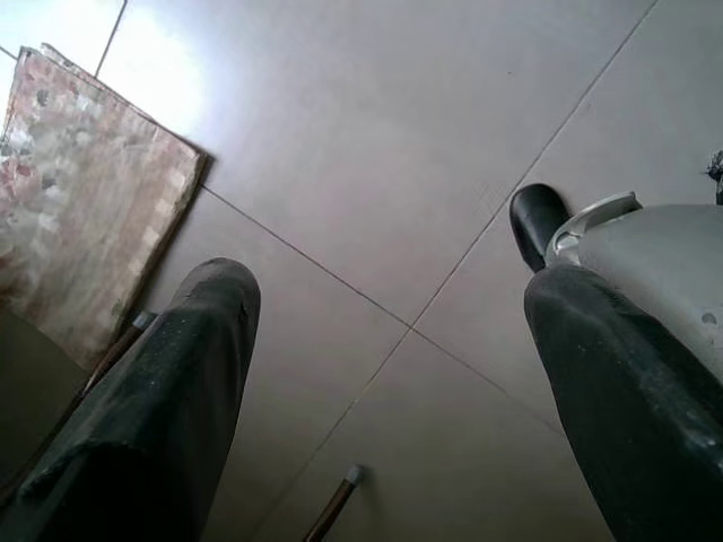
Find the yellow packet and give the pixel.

I can't see the yellow packet here.

